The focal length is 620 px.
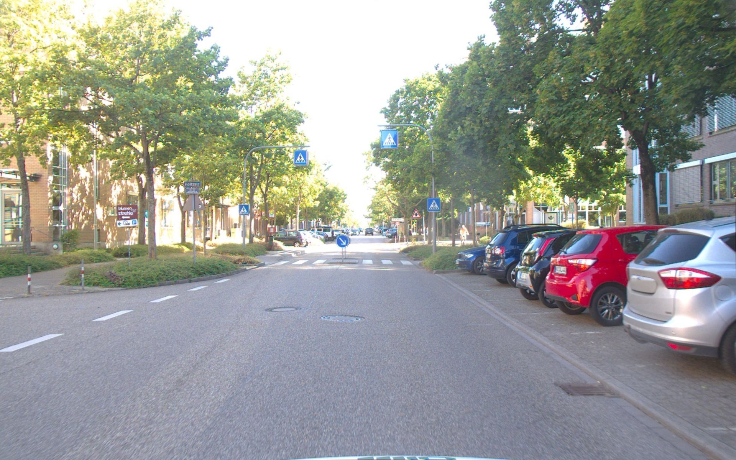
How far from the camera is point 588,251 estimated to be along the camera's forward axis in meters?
9.87

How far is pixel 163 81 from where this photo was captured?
22197mm

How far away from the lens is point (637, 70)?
37.7ft

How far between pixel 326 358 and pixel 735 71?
7577 millimetres

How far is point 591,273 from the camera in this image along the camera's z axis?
9.74 meters

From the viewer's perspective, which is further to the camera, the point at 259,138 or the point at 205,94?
the point at 259,138

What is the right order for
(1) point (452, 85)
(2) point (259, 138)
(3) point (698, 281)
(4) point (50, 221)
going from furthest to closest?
(2) point (259, 138), (4) point (50, 221), (1) point (452, 85), (3) point (698, 281)

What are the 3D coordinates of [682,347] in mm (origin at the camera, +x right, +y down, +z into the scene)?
(3125, 1173, 6274)

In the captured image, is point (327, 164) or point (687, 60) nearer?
point (687, 60)

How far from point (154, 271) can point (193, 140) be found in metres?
6.05

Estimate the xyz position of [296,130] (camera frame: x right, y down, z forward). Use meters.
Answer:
(-5.21, -6.06, 41.30)

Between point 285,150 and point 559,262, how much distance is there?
31.1m

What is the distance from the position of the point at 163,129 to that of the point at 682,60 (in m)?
18.3

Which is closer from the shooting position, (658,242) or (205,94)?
(658,242)

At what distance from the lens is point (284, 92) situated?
39.3m

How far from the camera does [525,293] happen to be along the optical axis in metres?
13.5

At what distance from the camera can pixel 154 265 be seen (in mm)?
20734

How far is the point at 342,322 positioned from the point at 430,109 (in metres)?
34.6

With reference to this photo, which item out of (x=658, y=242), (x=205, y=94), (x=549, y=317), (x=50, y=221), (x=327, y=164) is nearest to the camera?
(x=658, y=242)

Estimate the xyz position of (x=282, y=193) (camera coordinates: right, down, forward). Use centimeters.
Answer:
(-930, -324, 6313)

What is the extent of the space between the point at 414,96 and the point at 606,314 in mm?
35507

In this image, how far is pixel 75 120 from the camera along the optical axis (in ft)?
68.5

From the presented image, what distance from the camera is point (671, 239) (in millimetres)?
6925
